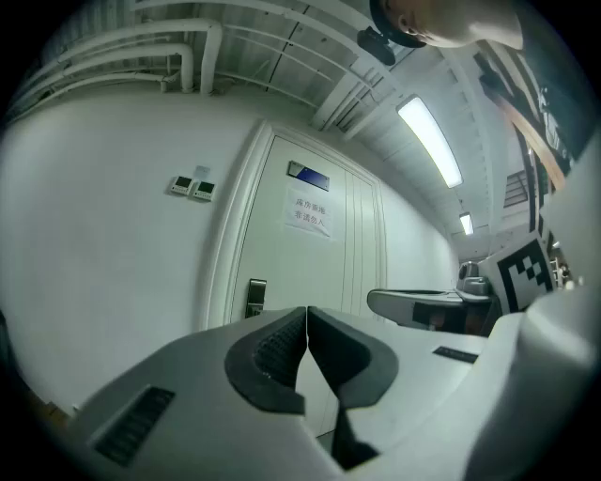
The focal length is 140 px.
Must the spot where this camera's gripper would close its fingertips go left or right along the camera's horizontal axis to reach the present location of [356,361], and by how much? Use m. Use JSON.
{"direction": "right", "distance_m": 0.019}

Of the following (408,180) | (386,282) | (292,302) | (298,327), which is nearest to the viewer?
(298,327)

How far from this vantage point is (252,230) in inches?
24.20

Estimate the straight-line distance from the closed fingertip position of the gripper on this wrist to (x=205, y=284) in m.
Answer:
0.531

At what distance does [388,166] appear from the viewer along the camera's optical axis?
149.6 centimetres

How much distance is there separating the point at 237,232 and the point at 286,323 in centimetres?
56.7

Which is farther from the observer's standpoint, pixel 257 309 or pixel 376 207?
pixel 376 207

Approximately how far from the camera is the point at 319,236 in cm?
77.3

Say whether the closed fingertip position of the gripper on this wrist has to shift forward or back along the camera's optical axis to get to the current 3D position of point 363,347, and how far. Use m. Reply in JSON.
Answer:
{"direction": "back", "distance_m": 0.056}

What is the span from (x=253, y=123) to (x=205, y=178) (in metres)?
0.513

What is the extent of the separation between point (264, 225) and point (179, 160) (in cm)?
54.0

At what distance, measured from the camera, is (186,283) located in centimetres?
44.1

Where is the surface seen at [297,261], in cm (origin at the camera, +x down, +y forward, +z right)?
(11.1, 68.2, -2.5)

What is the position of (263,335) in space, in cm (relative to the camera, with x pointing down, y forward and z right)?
(5.0, 6.4, -2.0)

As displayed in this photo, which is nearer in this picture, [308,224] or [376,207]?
[308,224]

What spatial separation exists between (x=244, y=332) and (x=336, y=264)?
0.762 meters

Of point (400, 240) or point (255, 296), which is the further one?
point (400, 240)

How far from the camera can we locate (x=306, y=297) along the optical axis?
0.662 metres

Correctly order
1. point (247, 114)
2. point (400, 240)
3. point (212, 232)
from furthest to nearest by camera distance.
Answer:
point (400, 240) > point (247, 114) > point (212, 232)

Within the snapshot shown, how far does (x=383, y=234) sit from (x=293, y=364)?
45.45 inches

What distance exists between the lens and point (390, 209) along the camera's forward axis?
1220mm

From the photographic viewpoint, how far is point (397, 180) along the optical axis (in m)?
1.528

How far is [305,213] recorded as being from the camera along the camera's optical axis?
763 millimetres

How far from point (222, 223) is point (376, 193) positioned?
120.6 centimetres

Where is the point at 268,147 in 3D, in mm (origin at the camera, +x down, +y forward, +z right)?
(-545, 741, -203)

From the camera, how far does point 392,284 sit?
99.1 cm

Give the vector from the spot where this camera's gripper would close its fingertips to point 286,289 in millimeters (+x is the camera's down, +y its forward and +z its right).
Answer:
(181, 518, -80)
